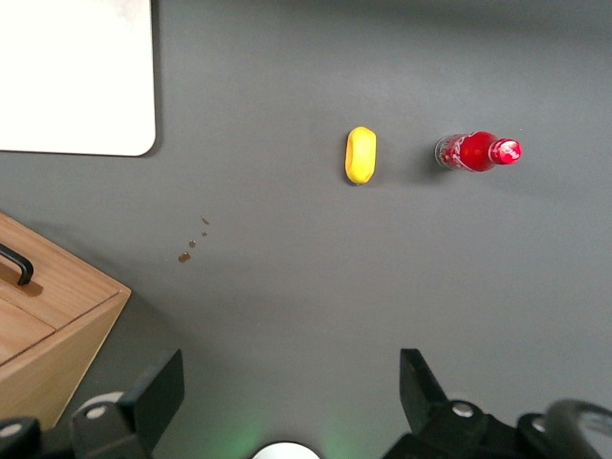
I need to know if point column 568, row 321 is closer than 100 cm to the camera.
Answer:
yep
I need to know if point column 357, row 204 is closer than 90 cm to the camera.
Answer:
yep
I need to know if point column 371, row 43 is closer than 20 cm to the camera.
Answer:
nope
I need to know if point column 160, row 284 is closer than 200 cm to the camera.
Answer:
yep
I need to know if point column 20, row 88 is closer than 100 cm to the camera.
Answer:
yep
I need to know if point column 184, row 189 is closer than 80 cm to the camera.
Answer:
yep
